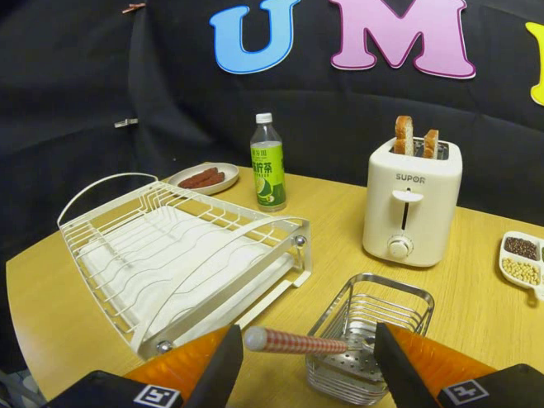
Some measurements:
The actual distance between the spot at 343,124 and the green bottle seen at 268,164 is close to 27.9 centimeters.
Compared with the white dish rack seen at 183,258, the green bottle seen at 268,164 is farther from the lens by 10.1 centimeters.
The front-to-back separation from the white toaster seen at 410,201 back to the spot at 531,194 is 16.7 centimeters.
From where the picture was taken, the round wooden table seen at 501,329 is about 19.1 centimeters away.
